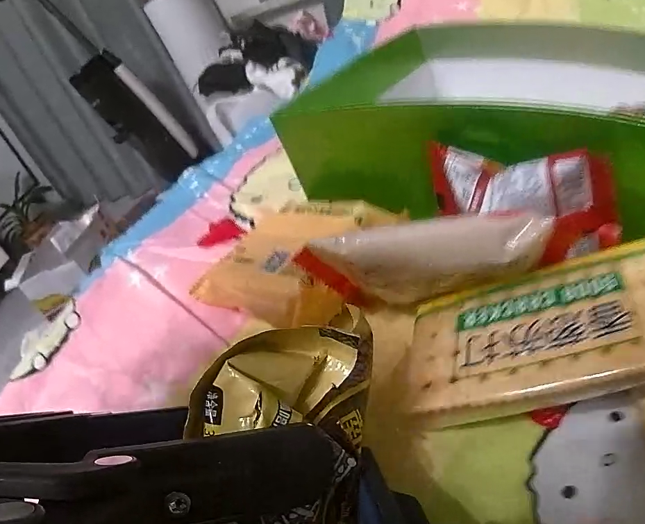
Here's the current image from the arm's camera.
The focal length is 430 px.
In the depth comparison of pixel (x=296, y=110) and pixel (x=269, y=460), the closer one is pixel (x=269, y=460).
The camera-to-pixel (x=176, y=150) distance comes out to 1278mm.
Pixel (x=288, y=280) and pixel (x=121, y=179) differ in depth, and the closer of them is pixel (x=288, y=280).
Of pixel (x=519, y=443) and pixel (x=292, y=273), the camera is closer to pixel (x=519, y=443).
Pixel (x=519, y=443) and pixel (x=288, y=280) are 112mm apart.
